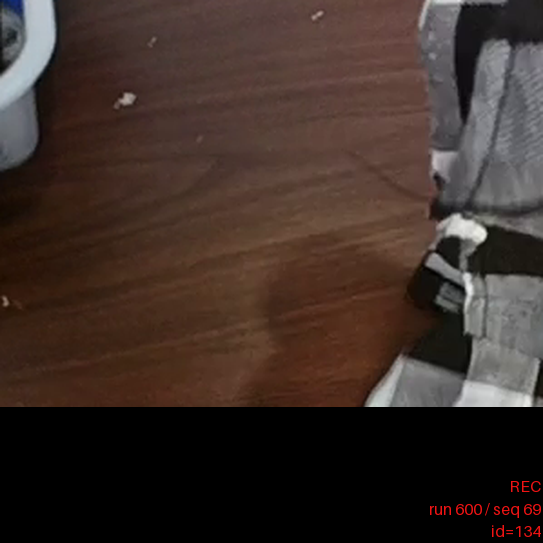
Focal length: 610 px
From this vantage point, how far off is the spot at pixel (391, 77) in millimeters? 378 mm.
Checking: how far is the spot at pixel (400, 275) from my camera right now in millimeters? 319 mm.
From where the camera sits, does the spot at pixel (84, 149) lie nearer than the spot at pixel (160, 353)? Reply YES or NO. NO.
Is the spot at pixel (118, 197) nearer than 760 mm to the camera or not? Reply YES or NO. YES.
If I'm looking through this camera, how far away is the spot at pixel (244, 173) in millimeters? 345 mm.
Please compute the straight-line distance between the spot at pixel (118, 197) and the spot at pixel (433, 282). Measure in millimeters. 178 mm.
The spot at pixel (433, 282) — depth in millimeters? 305 mm.
